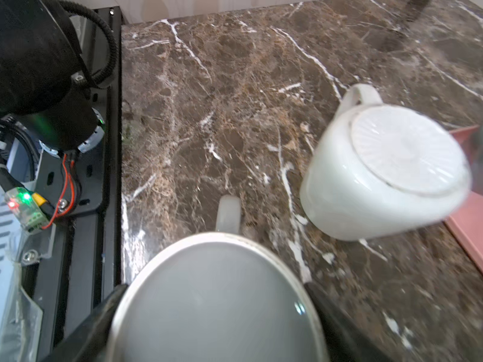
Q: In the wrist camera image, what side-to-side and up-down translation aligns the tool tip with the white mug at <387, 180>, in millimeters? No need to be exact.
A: 106 to the right, 31 up
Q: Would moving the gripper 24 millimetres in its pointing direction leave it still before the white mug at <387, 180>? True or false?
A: True
